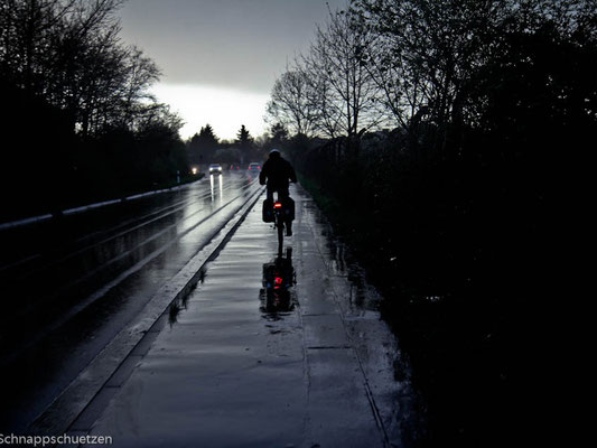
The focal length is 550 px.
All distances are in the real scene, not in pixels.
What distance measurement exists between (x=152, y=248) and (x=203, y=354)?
7.36 m

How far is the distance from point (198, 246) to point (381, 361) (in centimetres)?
794

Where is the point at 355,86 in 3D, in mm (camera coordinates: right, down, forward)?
(2659, -6392, 25737)

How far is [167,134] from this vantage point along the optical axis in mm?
39623

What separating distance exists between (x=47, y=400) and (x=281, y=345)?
83.6 inches

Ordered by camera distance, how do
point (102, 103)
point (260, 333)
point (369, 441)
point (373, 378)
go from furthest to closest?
point (102, 103)
point (260, 333)
point (373, 378)
point (369, 441)

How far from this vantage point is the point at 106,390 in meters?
4.33

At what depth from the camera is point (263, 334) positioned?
572cm

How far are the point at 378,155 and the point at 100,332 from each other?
27.3 feet

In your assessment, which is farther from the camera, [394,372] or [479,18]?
[479,18]

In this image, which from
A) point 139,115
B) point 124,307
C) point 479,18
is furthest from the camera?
point 139,115

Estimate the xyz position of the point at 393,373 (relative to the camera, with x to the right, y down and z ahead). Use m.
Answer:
(0.79, 1.25, 4.61)

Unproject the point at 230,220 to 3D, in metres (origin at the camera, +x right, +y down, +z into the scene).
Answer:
(-2.27, -0.13, 18.24)

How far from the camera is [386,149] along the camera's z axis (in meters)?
11.8

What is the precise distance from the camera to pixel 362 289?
7.71 meters

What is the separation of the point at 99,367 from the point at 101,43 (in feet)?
83.6

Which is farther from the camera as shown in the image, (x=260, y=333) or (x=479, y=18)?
(x=479, y=18)

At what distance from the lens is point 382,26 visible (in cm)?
1117

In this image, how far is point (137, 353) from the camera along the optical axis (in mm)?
5193

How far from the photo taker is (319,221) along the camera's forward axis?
17342 mm

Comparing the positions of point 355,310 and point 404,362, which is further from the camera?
point 355,310

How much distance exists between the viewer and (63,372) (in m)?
4.72

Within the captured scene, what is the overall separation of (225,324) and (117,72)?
28.8m
